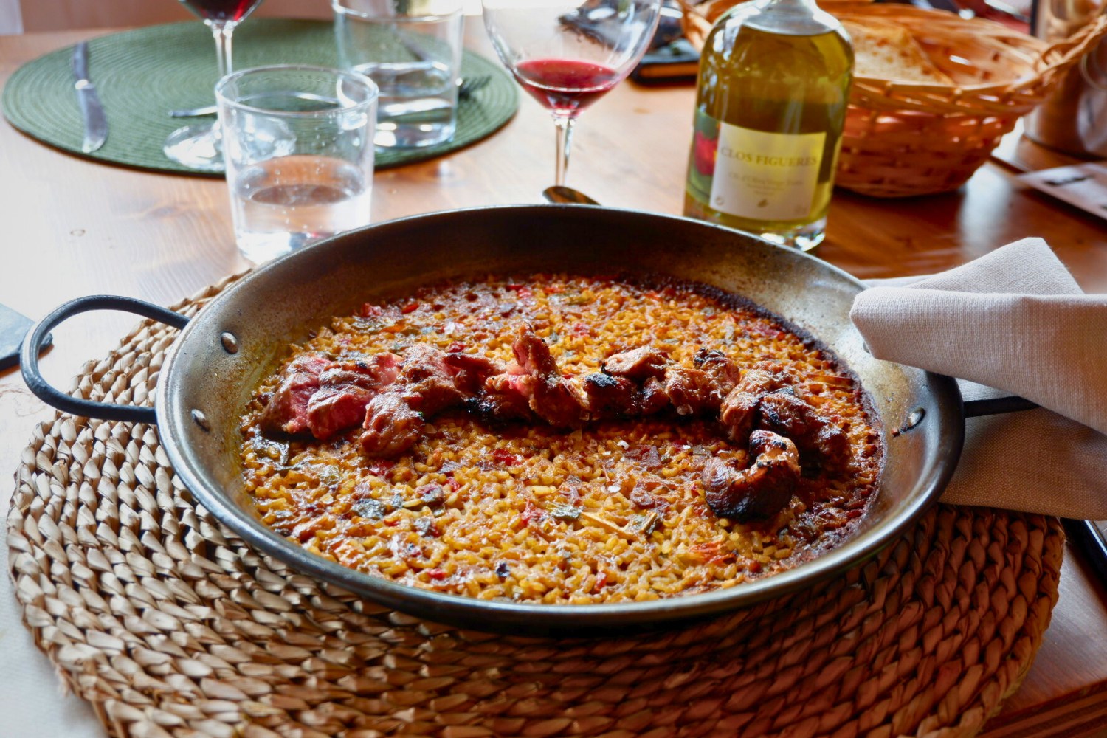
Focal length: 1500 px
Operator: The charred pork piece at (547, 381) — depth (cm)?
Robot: 64.5 centimeters
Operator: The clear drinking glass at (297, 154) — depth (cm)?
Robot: 78.2 centimeters
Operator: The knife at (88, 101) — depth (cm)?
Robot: 93.9 centimeters
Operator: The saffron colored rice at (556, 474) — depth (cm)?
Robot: 63.3 centimeters
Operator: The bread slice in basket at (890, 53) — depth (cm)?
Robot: 92.1 centimeters
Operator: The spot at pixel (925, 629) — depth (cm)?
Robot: 59.0 centimeters
